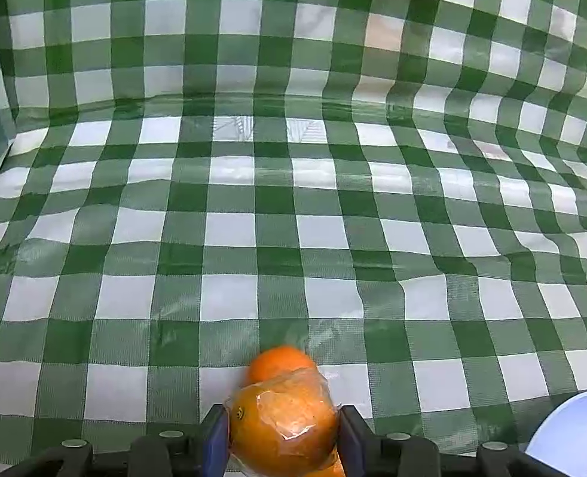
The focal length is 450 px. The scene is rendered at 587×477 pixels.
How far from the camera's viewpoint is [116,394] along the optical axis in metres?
0.208

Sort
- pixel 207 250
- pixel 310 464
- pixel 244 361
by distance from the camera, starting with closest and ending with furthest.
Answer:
1. pixel 310 464
2. pixel 244 361
3. pixel 207 250

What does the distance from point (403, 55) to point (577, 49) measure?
202mm

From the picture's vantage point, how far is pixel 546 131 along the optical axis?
435 mm

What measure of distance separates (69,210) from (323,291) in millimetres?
185

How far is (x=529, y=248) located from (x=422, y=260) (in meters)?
0.108

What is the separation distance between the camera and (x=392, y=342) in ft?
0.842

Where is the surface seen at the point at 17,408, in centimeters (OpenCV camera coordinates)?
(-14.7, 8.5, 19.0)

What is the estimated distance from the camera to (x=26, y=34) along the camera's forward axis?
30.0 cm

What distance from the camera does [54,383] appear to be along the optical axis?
0.669 ft

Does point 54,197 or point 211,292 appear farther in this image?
point 54,197

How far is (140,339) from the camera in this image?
232 mm

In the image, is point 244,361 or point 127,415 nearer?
point 127,415

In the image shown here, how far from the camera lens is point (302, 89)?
1.269ft

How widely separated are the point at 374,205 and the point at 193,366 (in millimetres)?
183

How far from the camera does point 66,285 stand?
245mm

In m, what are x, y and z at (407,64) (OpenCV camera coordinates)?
(0.104, -0.164, 0.382)

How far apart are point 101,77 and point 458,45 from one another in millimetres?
320

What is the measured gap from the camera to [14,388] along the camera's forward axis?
196 millimetres

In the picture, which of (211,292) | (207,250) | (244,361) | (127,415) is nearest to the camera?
(127,415)

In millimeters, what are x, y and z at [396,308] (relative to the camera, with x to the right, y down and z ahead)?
(65, 43, 270)

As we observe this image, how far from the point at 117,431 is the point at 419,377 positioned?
0.564 ft

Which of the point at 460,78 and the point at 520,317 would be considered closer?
the point at 520,317
